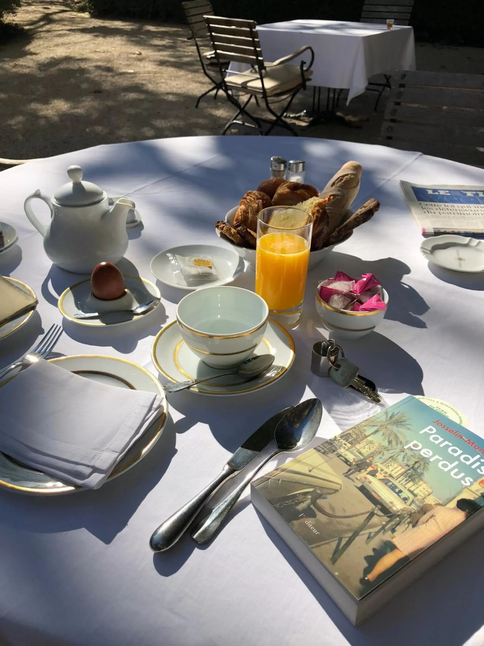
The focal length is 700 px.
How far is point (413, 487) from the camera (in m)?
0.627
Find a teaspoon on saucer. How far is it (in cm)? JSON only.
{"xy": [238, 370], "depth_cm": 77.6}
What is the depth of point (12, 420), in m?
0.687
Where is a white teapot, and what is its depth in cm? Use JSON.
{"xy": [82, 225], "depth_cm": 93.3}
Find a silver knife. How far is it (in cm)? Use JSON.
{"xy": [200, 499], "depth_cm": 64.7}
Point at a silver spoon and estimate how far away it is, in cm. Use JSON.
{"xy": [284, 442], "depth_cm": 69.7}
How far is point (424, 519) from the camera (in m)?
0.603
